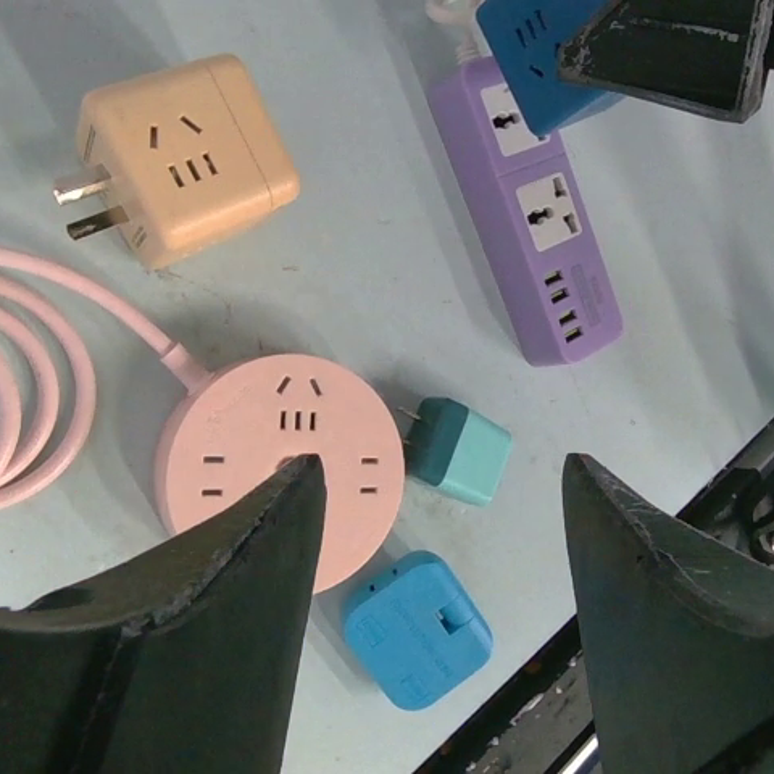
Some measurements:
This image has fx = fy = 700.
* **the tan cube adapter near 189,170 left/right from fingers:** Left: 9 cm.
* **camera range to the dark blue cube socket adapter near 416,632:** 32 cm.
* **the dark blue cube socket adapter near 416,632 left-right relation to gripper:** Left.
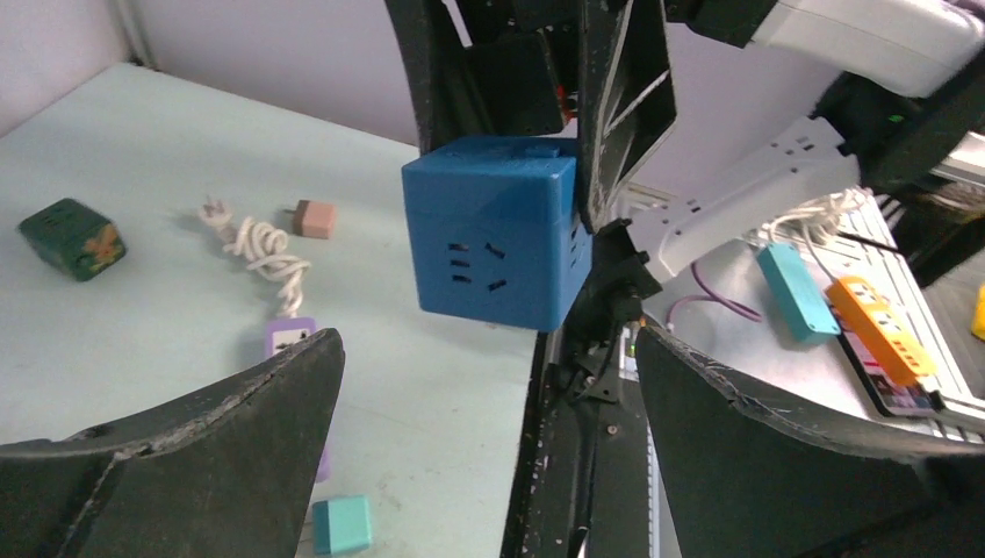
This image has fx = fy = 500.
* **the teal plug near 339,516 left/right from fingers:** Left: 13 cm.
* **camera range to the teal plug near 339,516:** 41 cm.
